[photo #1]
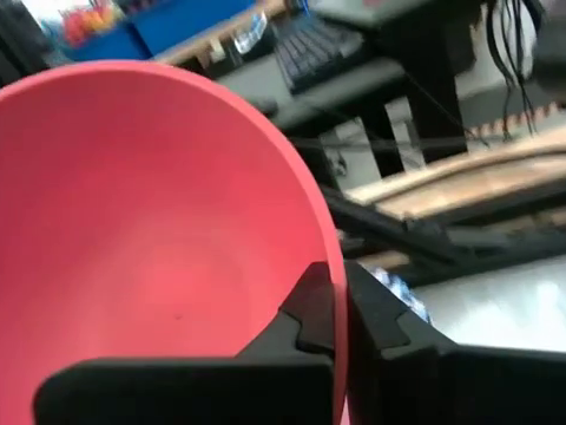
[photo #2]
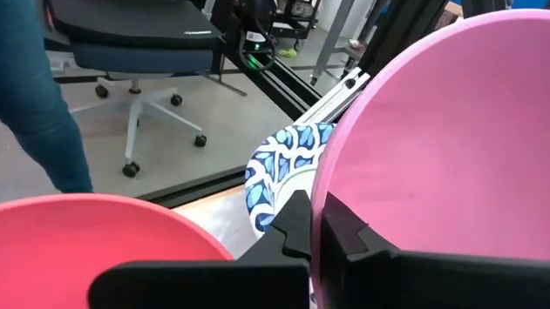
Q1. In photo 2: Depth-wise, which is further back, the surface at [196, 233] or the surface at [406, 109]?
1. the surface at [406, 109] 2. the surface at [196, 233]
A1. 2.

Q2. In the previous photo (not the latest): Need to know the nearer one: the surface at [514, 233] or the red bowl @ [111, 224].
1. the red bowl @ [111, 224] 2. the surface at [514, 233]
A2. 1.

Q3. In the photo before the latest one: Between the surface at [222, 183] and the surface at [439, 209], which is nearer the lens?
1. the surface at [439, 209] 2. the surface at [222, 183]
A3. 2.

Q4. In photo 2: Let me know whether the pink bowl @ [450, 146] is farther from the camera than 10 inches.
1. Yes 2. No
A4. 2.

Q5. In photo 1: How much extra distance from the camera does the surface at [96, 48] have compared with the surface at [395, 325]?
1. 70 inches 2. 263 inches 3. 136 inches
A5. 1.

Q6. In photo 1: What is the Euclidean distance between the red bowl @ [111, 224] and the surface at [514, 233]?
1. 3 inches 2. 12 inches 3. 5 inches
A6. 2.

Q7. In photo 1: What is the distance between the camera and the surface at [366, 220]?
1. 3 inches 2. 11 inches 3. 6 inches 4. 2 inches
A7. 2.

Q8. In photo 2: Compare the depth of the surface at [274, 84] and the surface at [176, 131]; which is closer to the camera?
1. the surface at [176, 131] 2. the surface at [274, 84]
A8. 2.

